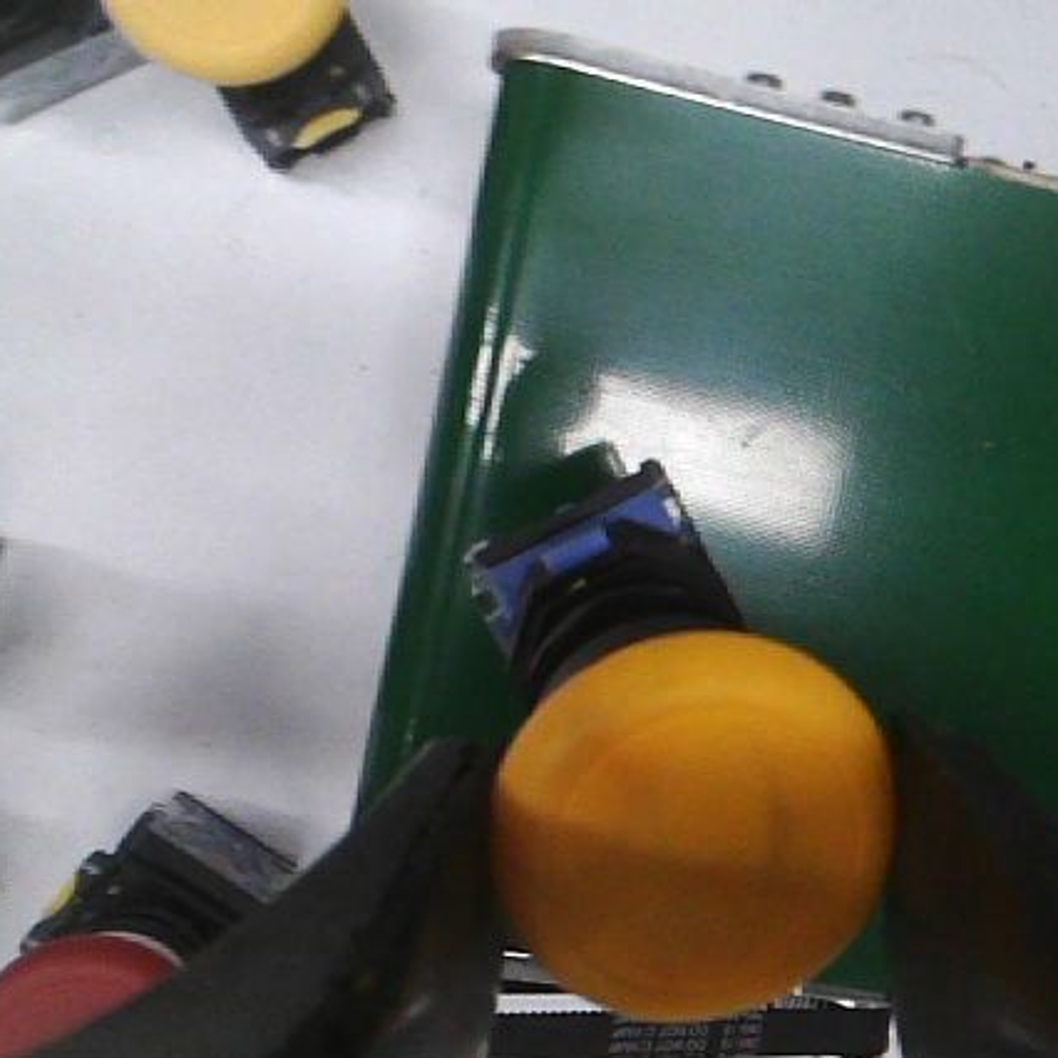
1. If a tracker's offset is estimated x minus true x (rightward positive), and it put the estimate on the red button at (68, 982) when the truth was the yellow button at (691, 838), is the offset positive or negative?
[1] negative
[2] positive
[1] negative
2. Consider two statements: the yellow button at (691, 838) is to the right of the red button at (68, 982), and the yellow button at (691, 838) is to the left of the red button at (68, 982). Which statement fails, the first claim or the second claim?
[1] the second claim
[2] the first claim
[1] the second claim
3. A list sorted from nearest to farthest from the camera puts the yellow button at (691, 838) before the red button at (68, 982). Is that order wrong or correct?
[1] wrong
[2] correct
[2] correct
